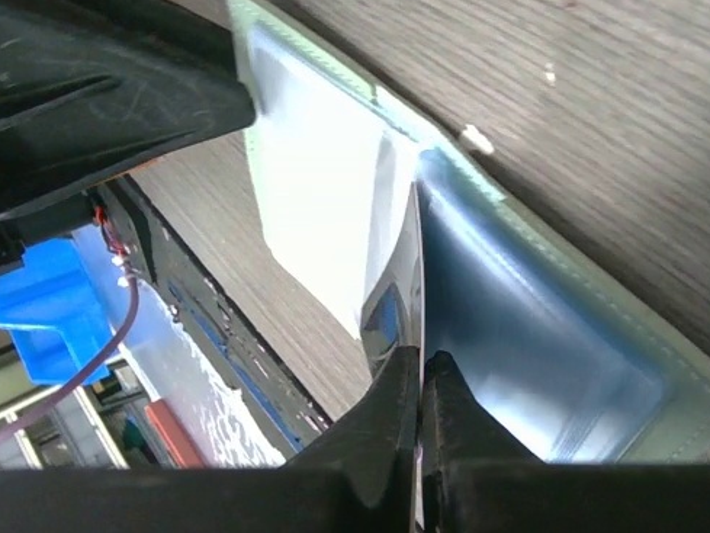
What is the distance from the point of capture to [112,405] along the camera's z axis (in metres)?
4.396

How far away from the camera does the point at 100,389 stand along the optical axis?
447.9 cm

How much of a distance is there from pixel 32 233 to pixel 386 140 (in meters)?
0.397

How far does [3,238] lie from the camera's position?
17.97 inches

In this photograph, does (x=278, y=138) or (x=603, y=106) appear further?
(x=278, y=138)

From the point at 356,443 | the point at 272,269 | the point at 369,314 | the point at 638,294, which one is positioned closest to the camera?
the point at 356,443

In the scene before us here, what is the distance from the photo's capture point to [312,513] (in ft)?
0.112

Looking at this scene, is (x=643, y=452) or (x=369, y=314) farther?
(x=369, y=314)

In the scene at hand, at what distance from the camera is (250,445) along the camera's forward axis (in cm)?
48.0

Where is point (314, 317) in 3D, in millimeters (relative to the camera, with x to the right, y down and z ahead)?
(-15, 21, 258)

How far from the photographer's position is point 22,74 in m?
0.167

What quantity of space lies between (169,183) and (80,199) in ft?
0.555

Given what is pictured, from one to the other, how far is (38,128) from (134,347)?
69.5 cm

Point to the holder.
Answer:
(551, 321)

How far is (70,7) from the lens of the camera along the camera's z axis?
163mm

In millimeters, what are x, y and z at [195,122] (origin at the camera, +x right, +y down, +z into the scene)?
(-44, -40, 183)

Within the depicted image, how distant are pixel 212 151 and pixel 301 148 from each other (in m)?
0.100

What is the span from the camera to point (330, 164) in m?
0.175
